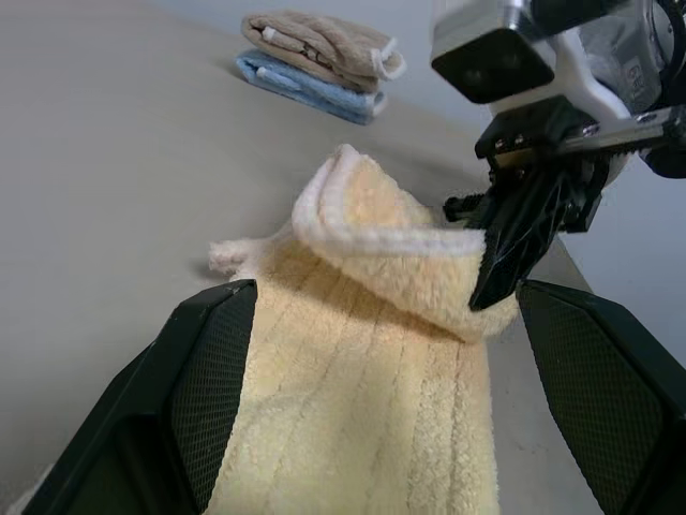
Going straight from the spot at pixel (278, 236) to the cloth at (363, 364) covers 74 mm.
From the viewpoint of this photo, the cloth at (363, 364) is 159 mm away.
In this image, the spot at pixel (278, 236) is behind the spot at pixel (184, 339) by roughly 128 mm.
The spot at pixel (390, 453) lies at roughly 136 mm from the camera.
